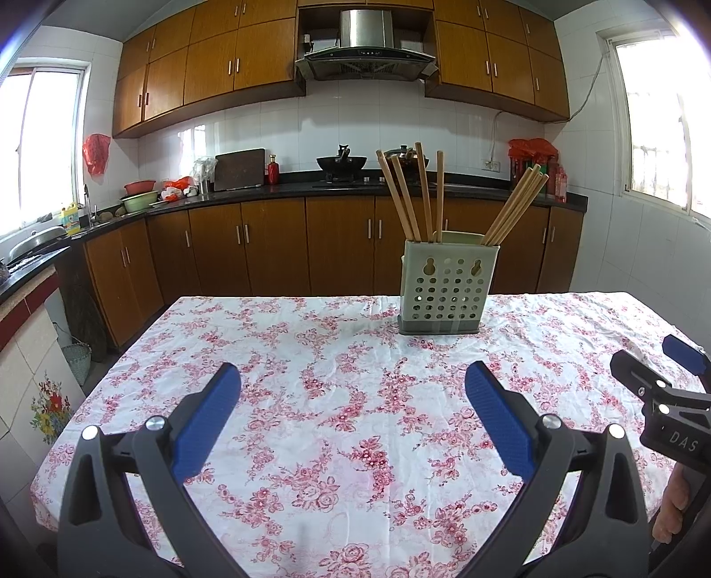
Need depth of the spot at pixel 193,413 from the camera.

0.07 m

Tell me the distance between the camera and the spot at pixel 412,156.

1.38 m

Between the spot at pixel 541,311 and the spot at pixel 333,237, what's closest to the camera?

the spot at pixel 541,311

